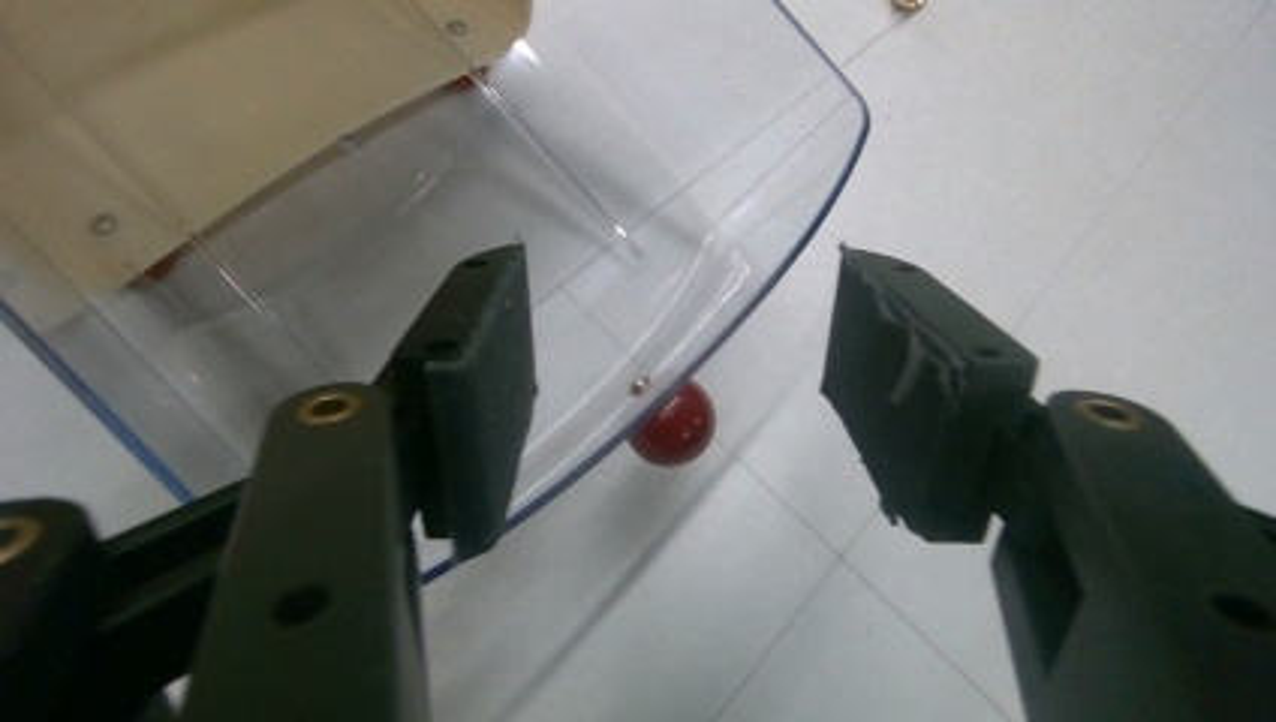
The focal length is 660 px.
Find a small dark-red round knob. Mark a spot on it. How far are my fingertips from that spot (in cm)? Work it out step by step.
Where the fingertips would meet: pixel (667, 333), depth ≈ 10.8 cm
Small dark-red round knob: pixel (672, 440), depth ≈ 12.1 cm
Ahead = object depth - fingertip depth = 12.1 - 10.8 = 1.3 cm
Right of the fingertips ≈ 0.2 cm
Down from the fingertips ≈ 1.9 cm
Straight-line distance = sqrt(ahead^2 + right^2 + down^2) = sqrt(1.3^2 + 0.2^2 + 1.9^2) = 2.3 cm
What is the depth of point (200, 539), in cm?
7.0
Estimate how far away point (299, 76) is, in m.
0.158
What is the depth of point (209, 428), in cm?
14.0
